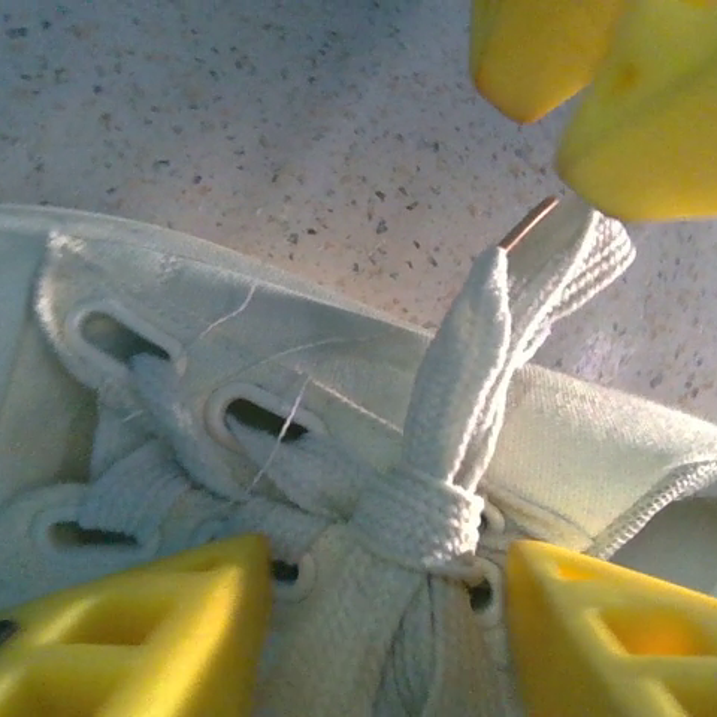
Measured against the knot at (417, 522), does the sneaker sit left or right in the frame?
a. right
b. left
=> b.
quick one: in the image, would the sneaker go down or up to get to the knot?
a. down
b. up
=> a.
